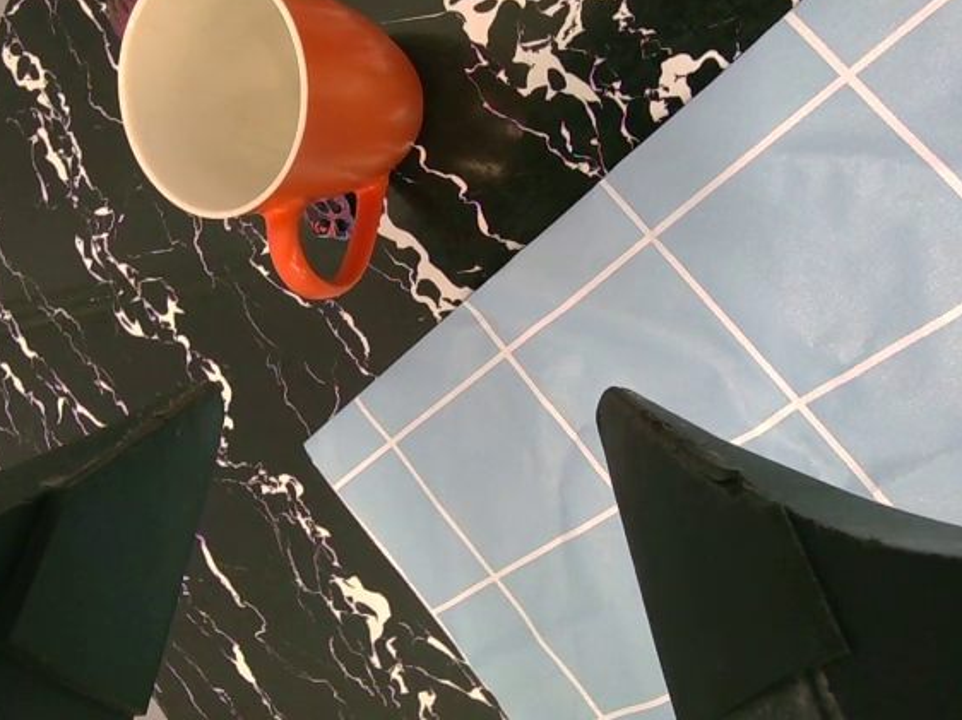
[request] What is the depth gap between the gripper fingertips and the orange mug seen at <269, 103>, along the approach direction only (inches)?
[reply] 6.9 in
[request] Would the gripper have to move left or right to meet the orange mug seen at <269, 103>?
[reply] left
